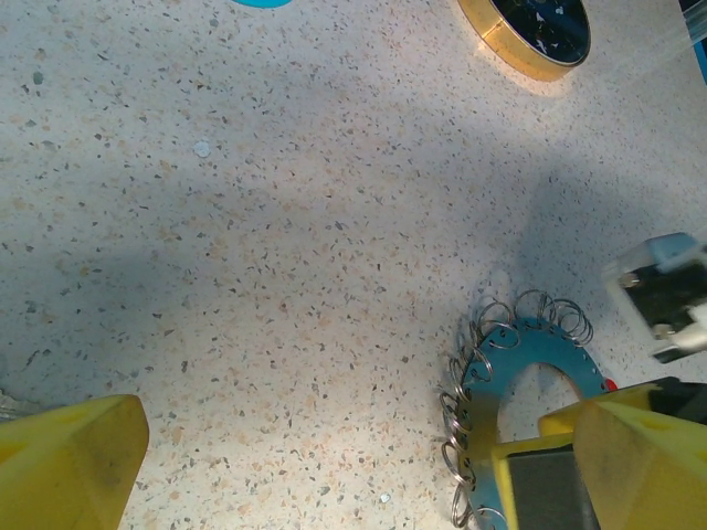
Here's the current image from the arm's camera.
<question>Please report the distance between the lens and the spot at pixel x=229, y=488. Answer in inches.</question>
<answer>Around 6.3 inches.</answer>
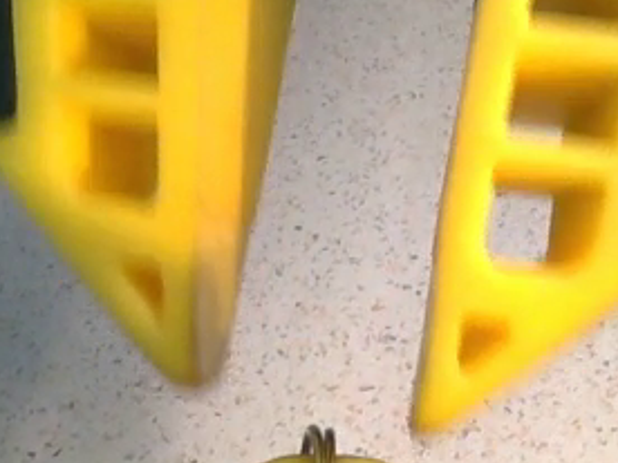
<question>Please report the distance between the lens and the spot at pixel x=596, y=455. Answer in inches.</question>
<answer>Around 12.9 inches.</answer>
